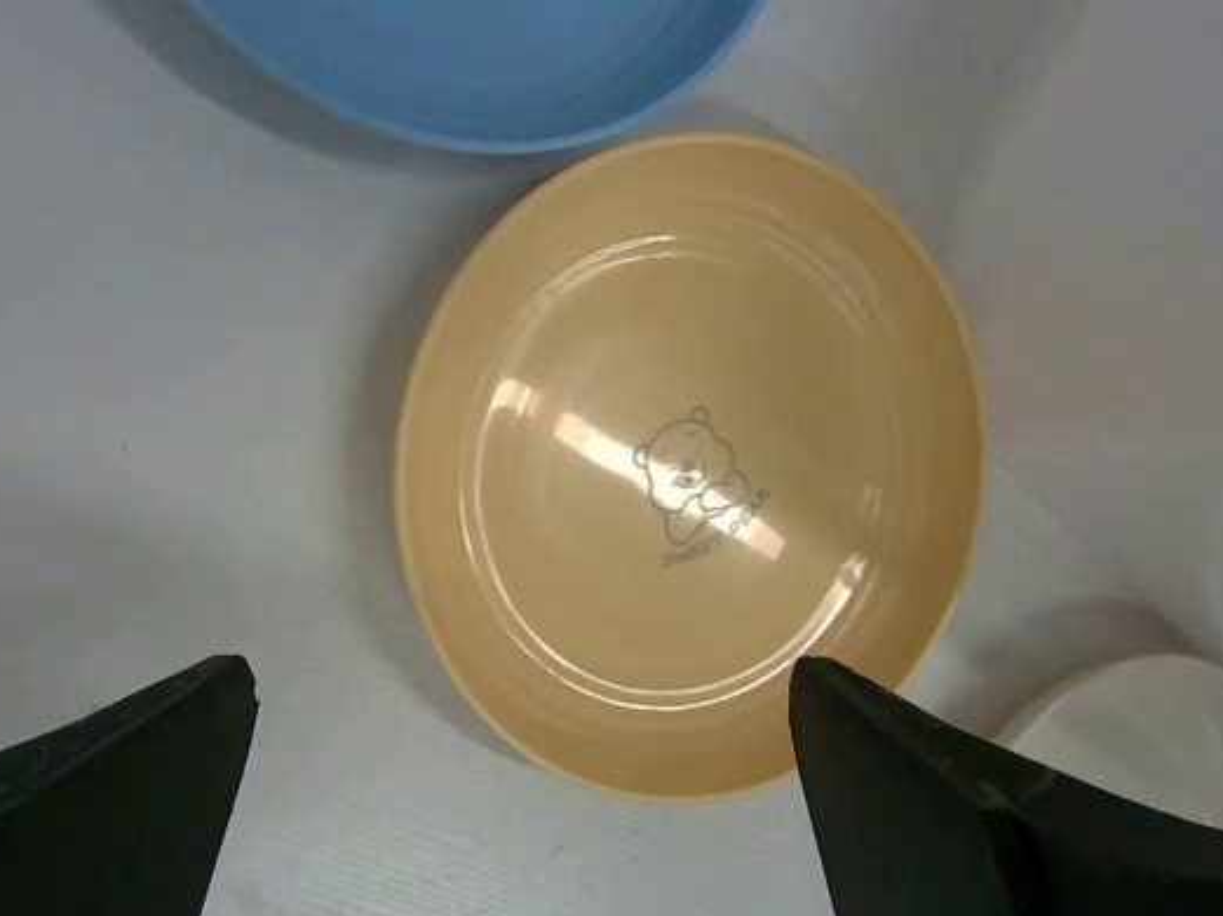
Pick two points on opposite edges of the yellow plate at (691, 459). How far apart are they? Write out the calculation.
True span ≈ 19.5 cm
Edges: (442, 657), (931, 265)
Span in pixels = √((931 - 442)² + (657 - 265)²) = 627 px
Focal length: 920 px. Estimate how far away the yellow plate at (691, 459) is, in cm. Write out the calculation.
Depth = focal length · true span / span in pixels = 920 · 19.5 / 627 = 28.6 cm
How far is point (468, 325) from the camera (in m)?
0.246
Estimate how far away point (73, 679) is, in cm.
24.4
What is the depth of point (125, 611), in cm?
24.5
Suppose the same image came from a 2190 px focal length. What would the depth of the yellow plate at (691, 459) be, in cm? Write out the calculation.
Depth = focal length · true span / span in pixels = 2190 · 19.5 / 627 = 68.1 cm
